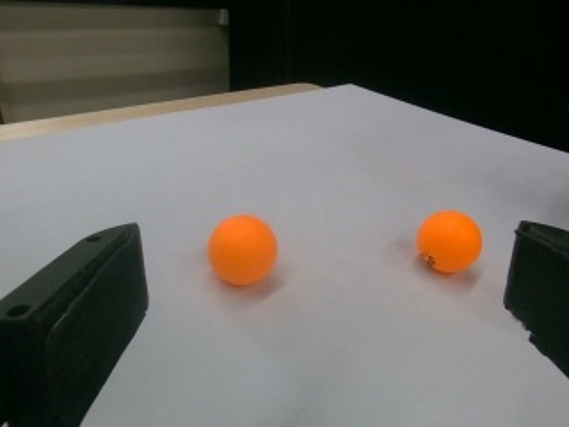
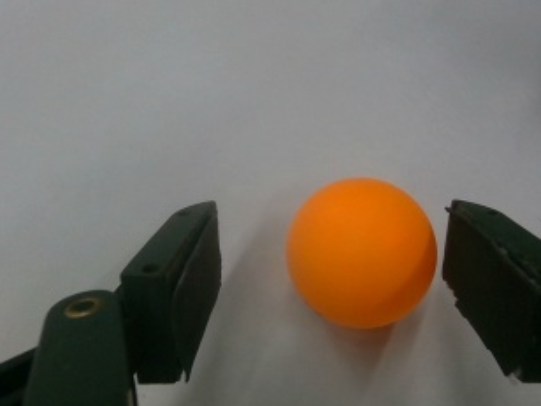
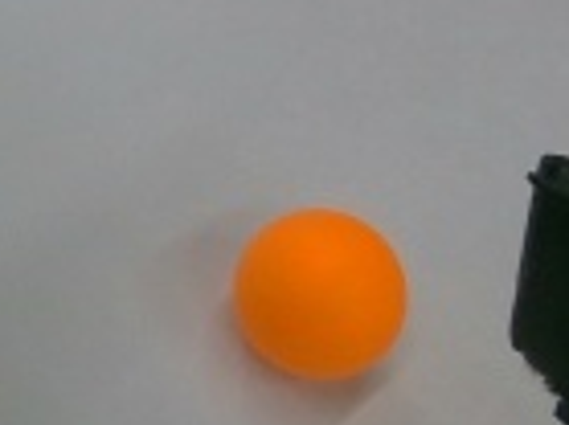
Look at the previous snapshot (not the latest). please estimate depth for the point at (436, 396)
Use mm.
Its depth is about 101mm.
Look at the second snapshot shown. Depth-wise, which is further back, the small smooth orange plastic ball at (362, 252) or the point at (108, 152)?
Looks like the point at (108, 152).
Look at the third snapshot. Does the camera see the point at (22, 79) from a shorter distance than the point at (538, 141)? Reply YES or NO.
YES
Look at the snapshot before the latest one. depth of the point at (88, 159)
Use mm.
Around 146mm.
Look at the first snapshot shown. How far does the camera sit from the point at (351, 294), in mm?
Somewhere near 229mm.
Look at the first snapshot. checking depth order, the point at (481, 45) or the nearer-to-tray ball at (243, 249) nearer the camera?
Going with the nearer-to-tray ball at (243, 249).
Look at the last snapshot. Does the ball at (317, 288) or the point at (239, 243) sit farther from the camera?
The point at (239, 243) is further away.
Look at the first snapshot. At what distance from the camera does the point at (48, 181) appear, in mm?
The camera is 298mm from the point at (48, 181).
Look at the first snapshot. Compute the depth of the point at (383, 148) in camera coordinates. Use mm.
That's 433mm.
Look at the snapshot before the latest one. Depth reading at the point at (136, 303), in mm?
Around 67mm.
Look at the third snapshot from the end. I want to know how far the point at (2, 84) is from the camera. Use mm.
Its depth is about 1240mm.
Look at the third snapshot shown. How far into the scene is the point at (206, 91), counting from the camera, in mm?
That's 274mm.
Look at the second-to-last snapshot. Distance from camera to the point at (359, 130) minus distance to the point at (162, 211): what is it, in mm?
Around 25mm, I think.
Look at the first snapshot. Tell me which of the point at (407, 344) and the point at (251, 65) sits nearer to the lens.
The point at (407, 344) is the nearer one.
